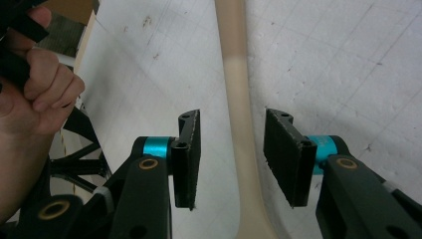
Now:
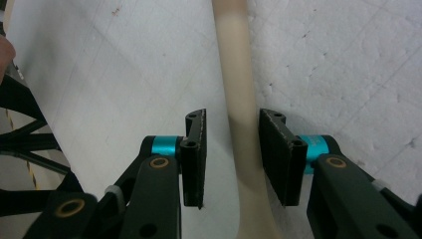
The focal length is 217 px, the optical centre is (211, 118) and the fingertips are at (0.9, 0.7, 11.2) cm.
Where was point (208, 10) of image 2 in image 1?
[221, 53]
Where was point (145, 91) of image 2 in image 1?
[174, 115]
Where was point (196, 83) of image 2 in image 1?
[212, 107]
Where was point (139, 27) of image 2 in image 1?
[172, 67]
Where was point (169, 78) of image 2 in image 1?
[192, 104]
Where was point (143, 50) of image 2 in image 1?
[174, 84]
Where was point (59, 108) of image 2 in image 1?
[109, 130]
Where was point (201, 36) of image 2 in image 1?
[216, 72]
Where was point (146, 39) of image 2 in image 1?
[177, 76]
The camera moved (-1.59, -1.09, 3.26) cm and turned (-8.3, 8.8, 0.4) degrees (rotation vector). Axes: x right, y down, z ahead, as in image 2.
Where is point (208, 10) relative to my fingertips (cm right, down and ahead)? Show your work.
In image 1: (221, 53)
Lens distortion: small
With the camera's turn undone = (221, 53) rotated by (8.3, -8.8, -0.4) degrees = (187, 16)
Parallax in x = 187 − 208 = -21 px
Pixels from centre = 187 − 211 = -24 px
Depth = (focal length × move right − pixels from centre × move ahead) ÷ parallax = (217 × (-1.59) − (-24) × 3.26) ÷ (-21) = (-345.03 − (-78.24)) ÷ (-21) = -266.79 ÷ (-21) = 12.7 cm
Right of the camera = (x − centre x) × depth ÷ focal length = (208 − 211) × 12.7 ÷ 217 = -0.2 cm
Down from the camera = (y − centre y) × depth ÷ focal length = (10 − 118) × 12.7 ÷ 217 = -6.3 cm
Offset = (right, down, depth) − fingertips = (-0.2, -6.3, 12.7) − (0.9, 0.7, 11.2) = (-1.1, -7.0, 1.5) cm
Between the fingers? no
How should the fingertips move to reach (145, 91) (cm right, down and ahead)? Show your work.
In image 1: (174, 115)
Lens distortion: small
With the camera's turn undone = (174, 115) rotated by (8.3, -8.8, -0.4) degrees = (138, 83)
Parallax in y = 83 − 91 = -8 px, too small to triangulate
Depth ≈ 15.2 cm
Right of the camera = (x − centre x) × depth ÷ focal length = (145 − 211) × 15.2 ÷ 217 = -4.6 cm
Down from the camera = (y − centre y) × depth ÷ focal length = (91 − 118) × 15.2 ÷ 217 = -1.9 cm
Offset = (right, down, depth) − fingertips = (-4.6, -1.9, 15.2) − (0.9, 0.7, 11.2) = (-5.5, -2.6, 4.0) cm
Between the fingers? no
